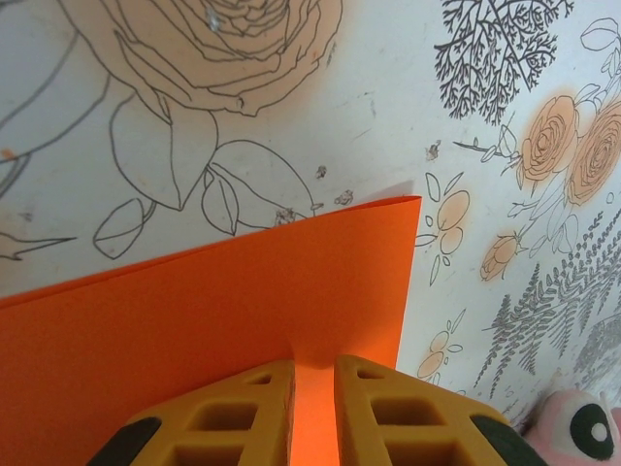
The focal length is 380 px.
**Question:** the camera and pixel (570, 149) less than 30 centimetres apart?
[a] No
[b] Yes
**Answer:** [b] Yes

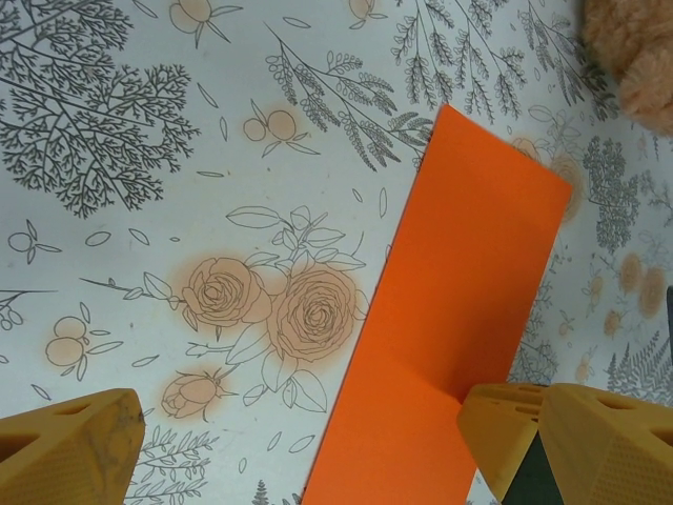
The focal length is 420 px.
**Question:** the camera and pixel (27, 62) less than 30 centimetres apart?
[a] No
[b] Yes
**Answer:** [b] Yes

